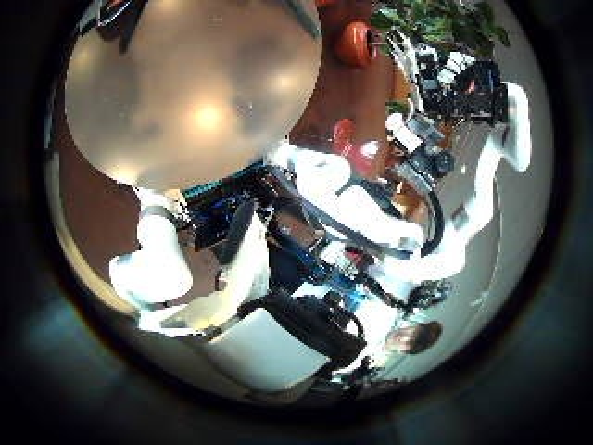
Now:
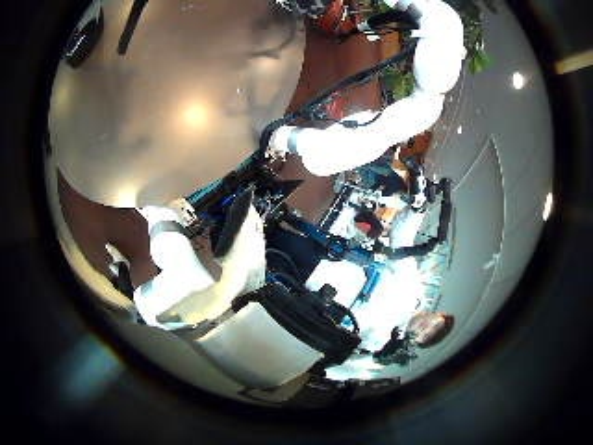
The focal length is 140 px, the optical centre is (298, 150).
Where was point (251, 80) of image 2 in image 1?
[262, 93]
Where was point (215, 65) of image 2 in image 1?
[233, 75]
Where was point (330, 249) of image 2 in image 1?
[312, 272]
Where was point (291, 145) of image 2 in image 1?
[290, 163]
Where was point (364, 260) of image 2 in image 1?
[344, 288]
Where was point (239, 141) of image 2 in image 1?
[242, 149]
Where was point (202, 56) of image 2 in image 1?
[223, 64]
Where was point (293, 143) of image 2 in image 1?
[292, 162]
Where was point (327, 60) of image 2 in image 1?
[340, 87]
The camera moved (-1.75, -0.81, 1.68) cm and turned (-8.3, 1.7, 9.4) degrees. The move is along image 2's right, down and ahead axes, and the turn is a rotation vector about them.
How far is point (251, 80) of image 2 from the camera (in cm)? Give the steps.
Same point in image 1: (262, 93)
Lens distortion: too large to triangulate
Depth by eye ≈ 34.9 cm
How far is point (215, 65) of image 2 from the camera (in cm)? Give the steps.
Same point in image 1: (233, 75)
Lens distortion: too large to triangulate
Depth by eye ≈ 26.6 cm
